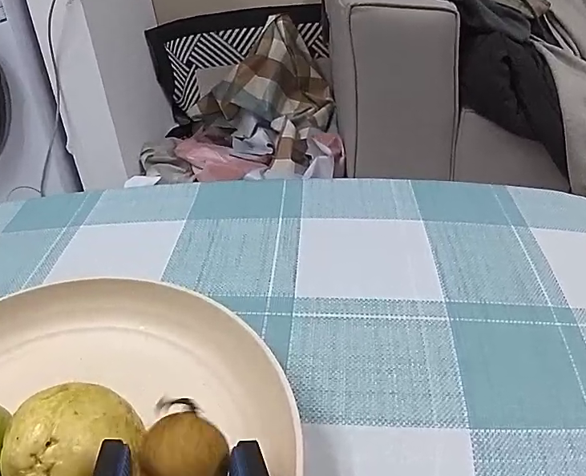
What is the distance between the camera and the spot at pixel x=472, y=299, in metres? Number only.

0.24

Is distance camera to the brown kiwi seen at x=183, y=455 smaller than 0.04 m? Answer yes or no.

No.

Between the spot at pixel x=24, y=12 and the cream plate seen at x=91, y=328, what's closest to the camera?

cream plate seen at x=91, y=328

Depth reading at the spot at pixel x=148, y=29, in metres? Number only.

1.35

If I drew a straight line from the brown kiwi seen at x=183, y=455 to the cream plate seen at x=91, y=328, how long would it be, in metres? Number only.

0.13

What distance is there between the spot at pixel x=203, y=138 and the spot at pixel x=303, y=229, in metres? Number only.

1.19

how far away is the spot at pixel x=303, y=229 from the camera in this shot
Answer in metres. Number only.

0.30

